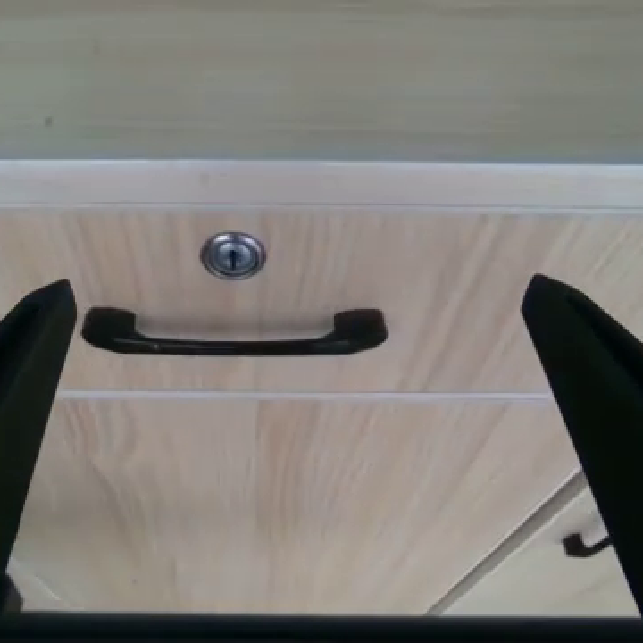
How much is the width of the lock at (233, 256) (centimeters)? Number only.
2.5
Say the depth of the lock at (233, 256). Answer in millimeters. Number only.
229
